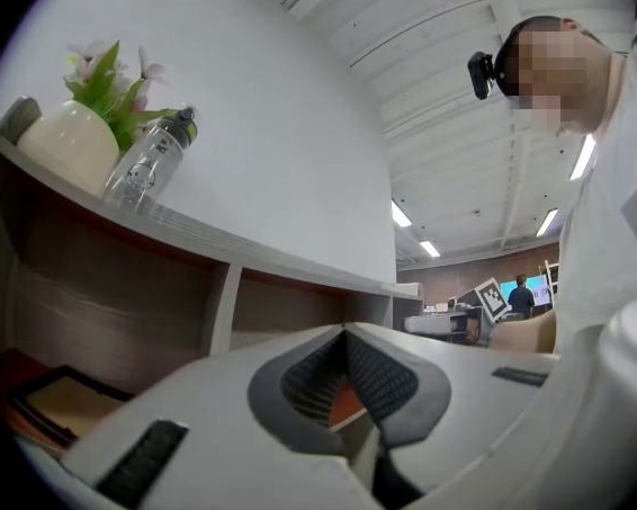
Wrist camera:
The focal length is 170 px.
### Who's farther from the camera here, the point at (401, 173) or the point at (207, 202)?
the point at (401, 173)

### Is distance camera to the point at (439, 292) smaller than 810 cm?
yes

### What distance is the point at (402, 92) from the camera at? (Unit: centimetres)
103.7 cm

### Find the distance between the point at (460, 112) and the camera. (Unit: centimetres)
97.3 cm

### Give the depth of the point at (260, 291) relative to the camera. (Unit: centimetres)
30.1 cm

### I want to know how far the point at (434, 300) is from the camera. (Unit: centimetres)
374.2 cm

